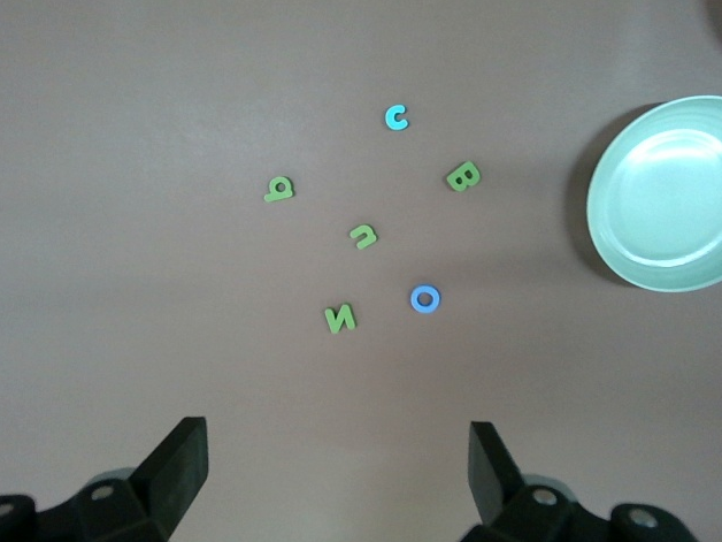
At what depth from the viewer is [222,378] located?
1.832ft

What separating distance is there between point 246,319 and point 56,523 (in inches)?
17.38

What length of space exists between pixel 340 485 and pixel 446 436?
0.156 m

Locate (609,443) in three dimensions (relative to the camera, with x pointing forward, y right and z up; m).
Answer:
(0.548, 0.312, -0.216)

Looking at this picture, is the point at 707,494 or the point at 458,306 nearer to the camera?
the point at 458,306

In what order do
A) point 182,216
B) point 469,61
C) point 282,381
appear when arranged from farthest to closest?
point 282,381 > point 182,216 > point 469,61

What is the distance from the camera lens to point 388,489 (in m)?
0.584

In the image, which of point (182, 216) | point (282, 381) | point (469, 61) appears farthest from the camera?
point (282, 381)

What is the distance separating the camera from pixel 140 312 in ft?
1.783

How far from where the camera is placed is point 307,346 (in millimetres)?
542

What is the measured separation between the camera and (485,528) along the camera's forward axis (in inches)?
3.42

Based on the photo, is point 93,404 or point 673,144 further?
point 93,404

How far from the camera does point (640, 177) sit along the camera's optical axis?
46.5cm

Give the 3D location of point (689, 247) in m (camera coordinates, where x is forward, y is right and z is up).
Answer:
(0.478, 0.359, 0.025)

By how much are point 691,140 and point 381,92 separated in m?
0.325

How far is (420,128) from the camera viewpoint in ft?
1.551

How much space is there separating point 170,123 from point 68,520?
46.5cm

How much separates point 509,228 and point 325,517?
45.0cm

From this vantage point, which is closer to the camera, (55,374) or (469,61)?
(469,61)

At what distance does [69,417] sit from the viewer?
58.6 cm

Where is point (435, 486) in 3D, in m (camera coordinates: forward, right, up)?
(0.578, 0.097, -0.282)

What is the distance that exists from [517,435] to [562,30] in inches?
18.15

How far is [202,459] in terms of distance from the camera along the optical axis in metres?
0.146
